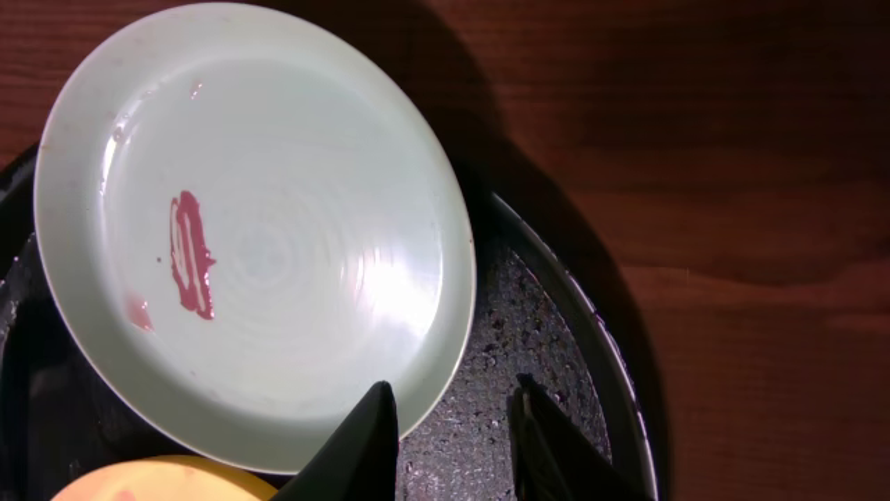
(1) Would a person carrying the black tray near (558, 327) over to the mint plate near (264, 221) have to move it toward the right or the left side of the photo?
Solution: Left.
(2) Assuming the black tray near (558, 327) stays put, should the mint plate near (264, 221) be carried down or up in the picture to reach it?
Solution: Down.
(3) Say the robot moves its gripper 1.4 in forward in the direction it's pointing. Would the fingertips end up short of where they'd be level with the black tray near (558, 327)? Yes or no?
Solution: Yes.
